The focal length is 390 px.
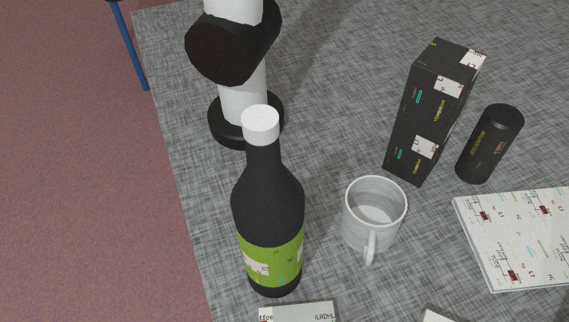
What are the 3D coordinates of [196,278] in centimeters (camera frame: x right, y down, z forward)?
(-27.8, 37.1, 123.0)

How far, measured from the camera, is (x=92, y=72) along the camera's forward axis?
1.872m

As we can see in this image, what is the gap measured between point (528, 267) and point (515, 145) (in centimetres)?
23.6

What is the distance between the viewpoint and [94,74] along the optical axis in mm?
1862

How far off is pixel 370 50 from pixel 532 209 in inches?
17.69

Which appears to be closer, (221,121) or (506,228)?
(506,228)

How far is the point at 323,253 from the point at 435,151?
21.4 centimetres

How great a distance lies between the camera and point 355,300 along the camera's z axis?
51.5 centimetres

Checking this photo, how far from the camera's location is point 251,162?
33.1 cm

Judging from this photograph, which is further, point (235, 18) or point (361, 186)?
point (361, 186)

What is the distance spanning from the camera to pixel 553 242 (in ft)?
1.797

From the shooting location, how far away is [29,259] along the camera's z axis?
1281mm

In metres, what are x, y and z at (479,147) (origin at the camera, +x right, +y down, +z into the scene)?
(0.282, -0.019, 0.566)

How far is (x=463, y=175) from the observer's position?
61.9 cm

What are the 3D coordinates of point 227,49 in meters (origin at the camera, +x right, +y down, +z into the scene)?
(-0.077, -0.149, 0.523)

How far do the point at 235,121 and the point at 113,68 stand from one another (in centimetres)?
149.1

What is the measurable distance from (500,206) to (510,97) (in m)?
0.272

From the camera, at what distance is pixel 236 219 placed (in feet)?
1.265

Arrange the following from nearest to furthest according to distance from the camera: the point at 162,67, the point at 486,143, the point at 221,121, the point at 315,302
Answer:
the point at 315,302, the point at 486,143, the point at 221,121, the point at 162,67

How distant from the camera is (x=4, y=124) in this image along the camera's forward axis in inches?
65.64

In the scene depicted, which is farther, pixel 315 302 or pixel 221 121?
pixel 221 121

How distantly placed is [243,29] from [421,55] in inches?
9.06

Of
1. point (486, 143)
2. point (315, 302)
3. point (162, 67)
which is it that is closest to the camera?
point (315, 302)
